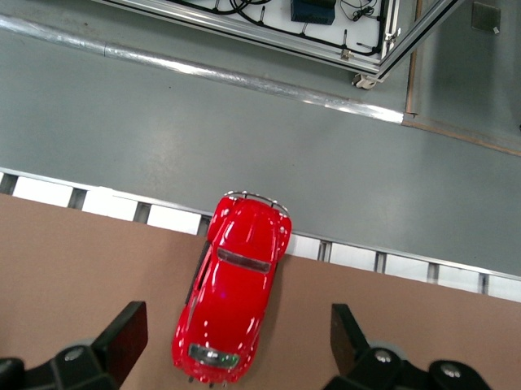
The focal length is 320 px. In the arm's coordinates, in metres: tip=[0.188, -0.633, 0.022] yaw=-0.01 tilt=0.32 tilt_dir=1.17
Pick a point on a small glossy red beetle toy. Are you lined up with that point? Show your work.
Small glossy red beetle toy: pixel (234, 288)
Going straight down, the gripper lands at: (241, 310)
Gap right in the picture ~ -0.003 m
Gap up in the picture ~ 0.012 m
Picture right, in the arm's axes = (cos(yaw), sin(yaw)) = (cos(-0.01), sin(-0.01)) = (1.000, -0.010)
Picture up, in the arm's axes = (-sin(yaw), cos(yaw)) = (0.010, 1.000)
Move = gap right * picture right + gap up * picture up = -0.003 * (1.000, -0.010) + 0.012 * (0.010, 1.000) = (-0.003, 0.012) m
New position = tip + move = (0.188, -0.633) + (-0.003, 0.012) = (0.185, -0.621) m
Length of the move = sqrt((-0.003)**2 + 0.012**2) = 0.012 m
Lined up (within 0.02 m)? 0.012 < 0.02, so yes
